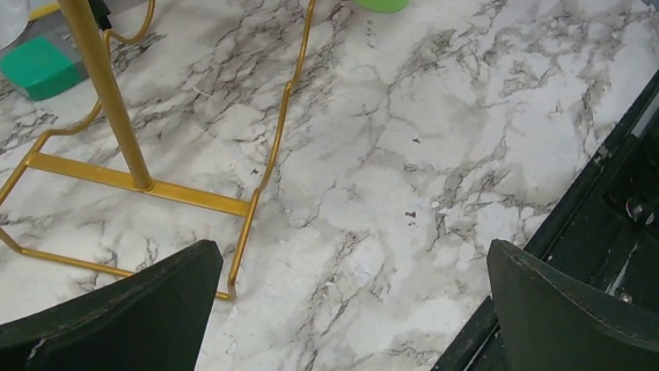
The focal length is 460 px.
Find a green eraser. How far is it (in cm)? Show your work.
Pixel: (42, 66)
Opposite edges: (28, 41), (55, 95)
Apparent size = sqrt((55 - 28)^2 + (95 - 41)^2) = 60 px
Physical size ≈ 4.8 cm
Depth = focal length * physical size / apparent size = 460 * 4.8 / 60 = 36.8 cm
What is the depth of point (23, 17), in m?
0.20
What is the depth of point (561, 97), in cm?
50.9
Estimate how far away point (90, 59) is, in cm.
20.1
